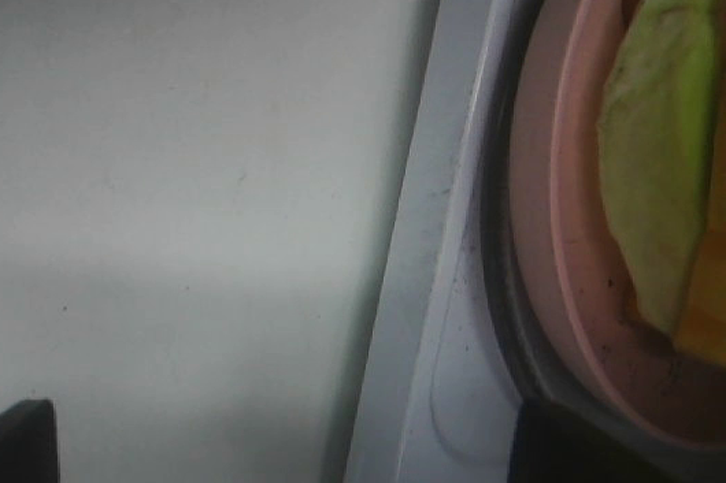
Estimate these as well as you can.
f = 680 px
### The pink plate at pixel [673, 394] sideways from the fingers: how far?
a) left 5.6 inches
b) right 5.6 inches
b

